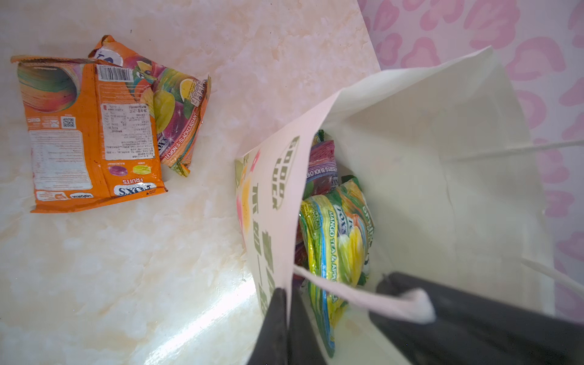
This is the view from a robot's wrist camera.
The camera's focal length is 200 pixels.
Is 0.6 m more than the distance from the fingertips to the orange pouch located at (92,132)? Yes or no?

yes

State the lateral offset of the green-yellow pouch located at (338,234) with respect to the gripper tips. In meters, please.

right by 0.053 m

